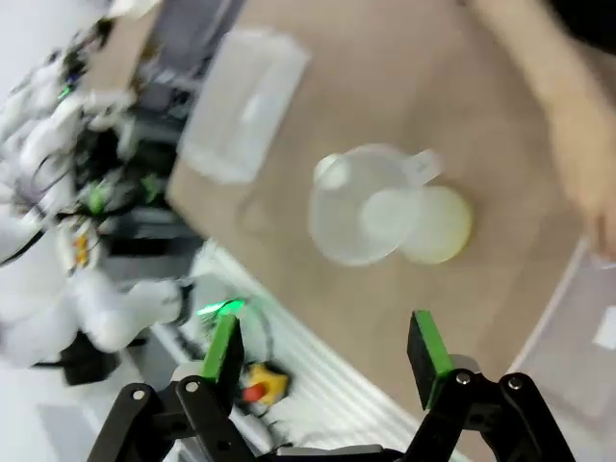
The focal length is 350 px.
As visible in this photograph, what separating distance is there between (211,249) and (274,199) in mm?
422

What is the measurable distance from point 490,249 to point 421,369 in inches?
14.10

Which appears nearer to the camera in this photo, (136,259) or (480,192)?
(480,192)

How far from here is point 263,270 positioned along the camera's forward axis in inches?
25.99

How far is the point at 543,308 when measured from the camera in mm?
364

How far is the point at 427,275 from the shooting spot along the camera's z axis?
1.528ft

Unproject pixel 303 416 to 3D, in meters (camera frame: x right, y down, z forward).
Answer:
(-0.012, 0.432, 0.753)

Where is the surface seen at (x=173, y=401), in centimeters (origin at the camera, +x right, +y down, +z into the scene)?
(-4.1, 5.1, 9.2)

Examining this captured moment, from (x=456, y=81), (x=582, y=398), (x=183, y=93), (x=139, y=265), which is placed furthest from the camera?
(x=139, y=265)

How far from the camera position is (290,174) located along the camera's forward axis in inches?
24.92

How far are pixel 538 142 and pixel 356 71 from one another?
324 millimetres

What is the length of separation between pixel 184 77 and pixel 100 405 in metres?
2.249

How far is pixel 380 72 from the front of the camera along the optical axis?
524mm

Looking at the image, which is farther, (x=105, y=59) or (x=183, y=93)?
(x=183, y=93)

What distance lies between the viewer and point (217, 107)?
74.2cm

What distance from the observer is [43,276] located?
2.654m

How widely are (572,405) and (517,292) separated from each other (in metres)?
0.181

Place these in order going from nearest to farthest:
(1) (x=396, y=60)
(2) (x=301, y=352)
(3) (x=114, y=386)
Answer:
(1) (x=396, y=60)
(2) (x=301, y=352)
(3) (x=114, y=386)

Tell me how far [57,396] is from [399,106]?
2.681 m

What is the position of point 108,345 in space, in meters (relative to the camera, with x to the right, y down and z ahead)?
(-0.414, 0.228, 0.613)

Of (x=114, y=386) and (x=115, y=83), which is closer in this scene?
(x=115, y=83)

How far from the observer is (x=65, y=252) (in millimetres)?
1926

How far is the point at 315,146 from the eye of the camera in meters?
0.601
